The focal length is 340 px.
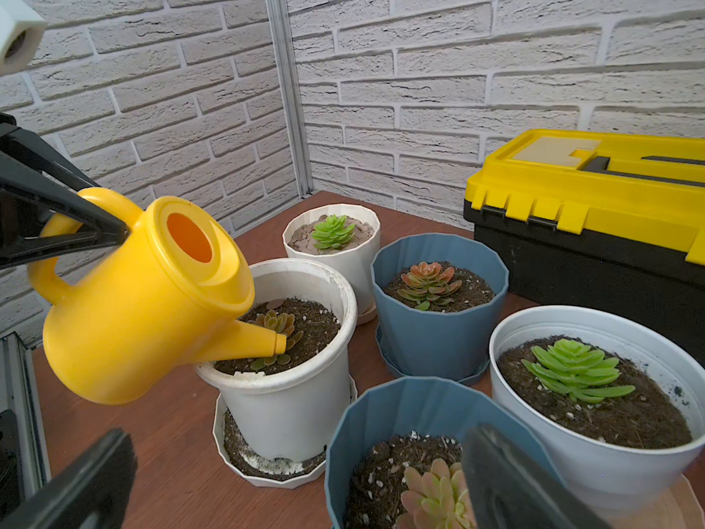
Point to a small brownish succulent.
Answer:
(278, 323)

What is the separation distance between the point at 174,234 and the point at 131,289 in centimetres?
4.7

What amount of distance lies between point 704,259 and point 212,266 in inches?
16.53

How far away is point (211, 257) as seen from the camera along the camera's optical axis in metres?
0.236

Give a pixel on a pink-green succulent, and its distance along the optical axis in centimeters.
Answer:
[439,502], 23.2 centimeters

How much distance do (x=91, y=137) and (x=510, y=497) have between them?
0.768 metres

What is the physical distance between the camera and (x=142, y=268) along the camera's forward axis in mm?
193

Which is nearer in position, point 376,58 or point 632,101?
point 632,101

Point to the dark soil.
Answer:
(316,321)

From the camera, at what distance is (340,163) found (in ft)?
2.929

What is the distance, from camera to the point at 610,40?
1.576ft

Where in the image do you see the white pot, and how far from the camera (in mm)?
[293,405], 296 mm

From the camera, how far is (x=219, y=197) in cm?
82.3

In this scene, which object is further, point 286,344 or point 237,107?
point 237,107

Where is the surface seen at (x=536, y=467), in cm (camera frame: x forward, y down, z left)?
(8.6, 4.2, -4.0)

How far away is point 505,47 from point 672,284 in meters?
0.368

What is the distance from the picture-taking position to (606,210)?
1.292 feet

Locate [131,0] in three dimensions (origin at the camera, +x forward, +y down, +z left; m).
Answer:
(0.562, -0.454, 0.406)

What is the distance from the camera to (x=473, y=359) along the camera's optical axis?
1.266 ft

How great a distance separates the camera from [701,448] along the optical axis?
0.758 ft

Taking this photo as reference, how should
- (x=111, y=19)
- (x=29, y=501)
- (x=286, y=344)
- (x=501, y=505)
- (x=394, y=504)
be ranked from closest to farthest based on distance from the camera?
1. (x=29, y=501)
2. (x=501, y=505)
3. (x=394, y=504)
4. (x=286, y=344)
5. (x=111, y=19)
